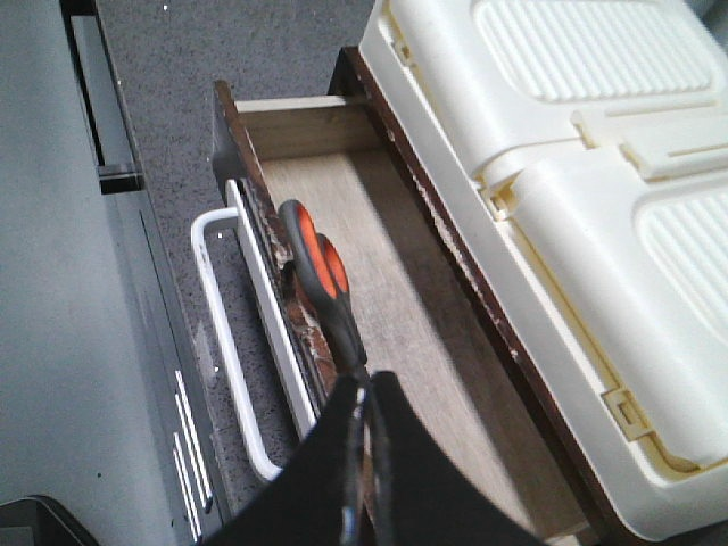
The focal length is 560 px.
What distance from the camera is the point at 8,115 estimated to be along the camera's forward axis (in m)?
1.606

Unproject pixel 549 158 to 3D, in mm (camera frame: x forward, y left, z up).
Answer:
(271, -88, 50)

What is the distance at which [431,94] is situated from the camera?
1.042 feet

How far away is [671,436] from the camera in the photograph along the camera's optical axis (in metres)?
0.219

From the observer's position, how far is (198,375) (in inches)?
17.51

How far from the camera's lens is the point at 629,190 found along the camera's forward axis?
26.4 centimetres

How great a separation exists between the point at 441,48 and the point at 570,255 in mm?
138

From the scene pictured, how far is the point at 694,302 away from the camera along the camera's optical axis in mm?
233

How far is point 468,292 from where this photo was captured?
0.991 feet

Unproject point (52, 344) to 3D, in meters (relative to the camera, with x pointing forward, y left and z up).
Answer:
(1.290, 0.724, -0.190)

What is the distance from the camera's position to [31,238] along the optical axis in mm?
1431

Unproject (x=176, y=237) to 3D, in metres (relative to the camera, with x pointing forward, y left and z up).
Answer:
(0.511, 0.175, 0.022)

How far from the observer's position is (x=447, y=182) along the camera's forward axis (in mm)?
313

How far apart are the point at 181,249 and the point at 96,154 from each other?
435mm

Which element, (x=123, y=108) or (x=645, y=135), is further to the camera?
(x=123, y=108)

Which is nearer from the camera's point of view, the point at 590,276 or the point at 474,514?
the point at 474,514

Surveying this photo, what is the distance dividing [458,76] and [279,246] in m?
0.133

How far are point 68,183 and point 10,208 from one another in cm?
15.4

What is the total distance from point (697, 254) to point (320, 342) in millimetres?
177

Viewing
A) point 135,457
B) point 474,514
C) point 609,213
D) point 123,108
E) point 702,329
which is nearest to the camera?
point 474,514

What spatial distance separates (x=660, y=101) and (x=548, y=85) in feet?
0.259

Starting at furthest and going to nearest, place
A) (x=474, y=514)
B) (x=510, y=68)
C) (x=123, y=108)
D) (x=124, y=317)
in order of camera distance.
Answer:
(x=124, y=317)
(x=123, y=108)
(x=510, y=68)
(x=474, y=514)

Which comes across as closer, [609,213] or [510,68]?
[609,213]
